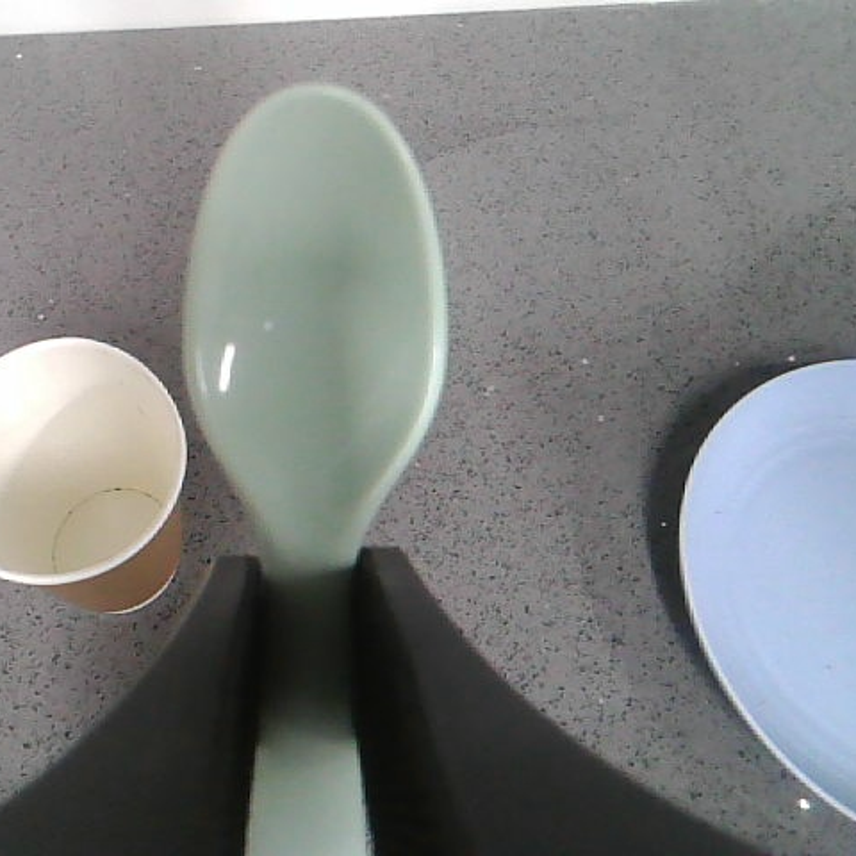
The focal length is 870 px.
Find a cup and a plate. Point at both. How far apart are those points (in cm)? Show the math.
Cup: at (56, 462), depth ≈ 38.3 cm
Plate: at (789, 498), depth ≈ 42.4 cm
Gap across the image ≈ 34.2 cm
Depth gap = 42.4 - 38.3 = 4.1 cm
Total distance = √(gap across the image² + depth gap²) = √(34.2² + 4.1²) = 34.4 cm
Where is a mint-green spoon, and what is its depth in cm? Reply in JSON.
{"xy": [316, 286], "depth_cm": 12.2}
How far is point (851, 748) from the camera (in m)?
0.38
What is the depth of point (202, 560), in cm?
41.7
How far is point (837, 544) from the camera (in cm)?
41.4
